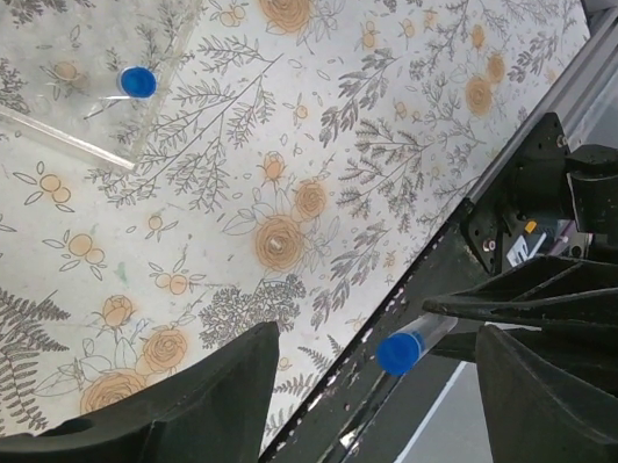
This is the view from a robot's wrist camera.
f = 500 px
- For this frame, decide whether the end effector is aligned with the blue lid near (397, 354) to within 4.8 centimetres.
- Yes.
